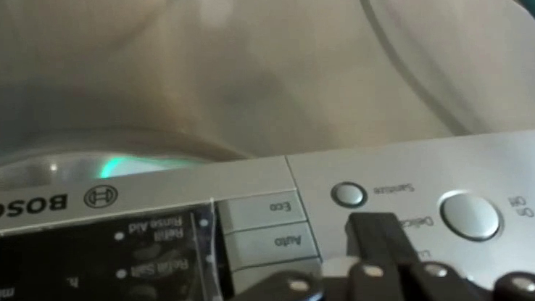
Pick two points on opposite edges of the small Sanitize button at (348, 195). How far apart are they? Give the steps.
True span ≈ 1.3 cm
Endpoints: (330, 195), (367, 195)
Span in the image = 367 − 330 = 37 px
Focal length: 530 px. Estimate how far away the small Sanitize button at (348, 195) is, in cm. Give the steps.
Depth = focal length × true span / span in the image = 530 × 1.3 / 37 = 18.6 cm
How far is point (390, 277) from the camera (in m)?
0.127
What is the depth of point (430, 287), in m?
0.122
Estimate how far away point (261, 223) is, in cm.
18.1
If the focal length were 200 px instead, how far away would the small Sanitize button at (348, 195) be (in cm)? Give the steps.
Depth = focal length × true span / span in the image = 200 × 1.3 / 37 = 7.0 cm
